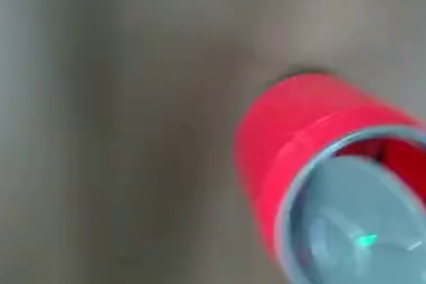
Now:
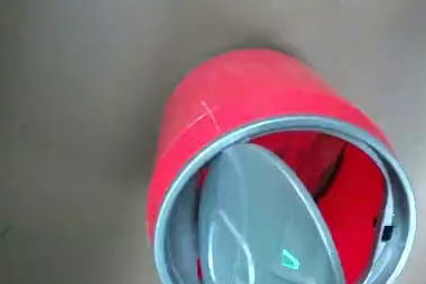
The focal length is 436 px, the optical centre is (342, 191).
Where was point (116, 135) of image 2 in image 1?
[190, 168]
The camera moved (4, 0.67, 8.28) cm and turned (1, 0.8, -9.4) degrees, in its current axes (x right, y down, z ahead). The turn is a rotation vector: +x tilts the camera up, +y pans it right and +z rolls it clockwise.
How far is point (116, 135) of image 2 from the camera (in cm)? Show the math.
Match in image 1: (190, 168)
Lens distortion: small
With the camera's turn undone = (190, 168) rotated by (-1, -0.8, 9.4) degrees = (189, 150)
Parallax in x = 189 - 116 = 73 px
Pixels from centre = 189 - 342 = -153 px
Depth = (focal length * move right - pixels from centre * move ahead) / parallax = (436 * 4 - (-153) * 8.28) / 73 = (1744 - (-1266.84)) / 73 = 3010.84 / 73 = 41.2 cm
